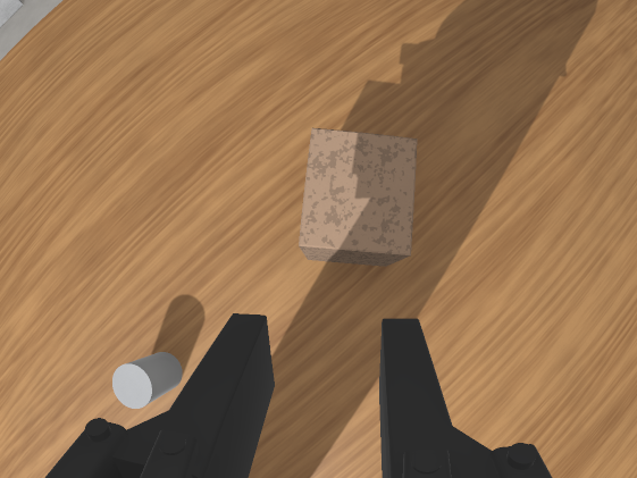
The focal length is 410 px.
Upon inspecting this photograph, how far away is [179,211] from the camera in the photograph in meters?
0.297

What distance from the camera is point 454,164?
0.975ft

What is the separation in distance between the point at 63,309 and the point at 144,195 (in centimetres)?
11.8

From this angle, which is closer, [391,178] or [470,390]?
[391,178]

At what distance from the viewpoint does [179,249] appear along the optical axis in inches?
11.57

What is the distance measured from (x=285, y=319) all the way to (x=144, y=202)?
0.462 ft

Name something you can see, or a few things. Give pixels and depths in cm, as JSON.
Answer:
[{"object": "box", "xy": [358, 198], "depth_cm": 20.2}, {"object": "cylinder", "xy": [147, 379], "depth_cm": 22.7}]

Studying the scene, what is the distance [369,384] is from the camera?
10.95 inches

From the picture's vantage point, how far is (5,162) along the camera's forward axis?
0.309m

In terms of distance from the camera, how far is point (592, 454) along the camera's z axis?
262 millimetres

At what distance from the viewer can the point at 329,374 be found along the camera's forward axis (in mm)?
280

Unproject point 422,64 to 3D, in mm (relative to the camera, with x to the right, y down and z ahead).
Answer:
(84, -145, 309)

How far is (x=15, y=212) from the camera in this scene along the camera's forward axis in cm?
30.2

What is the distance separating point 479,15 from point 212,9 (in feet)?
0.795

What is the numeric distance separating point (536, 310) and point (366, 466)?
0.579 ft

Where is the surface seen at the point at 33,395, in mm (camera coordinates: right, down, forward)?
(-253, 134, 281)
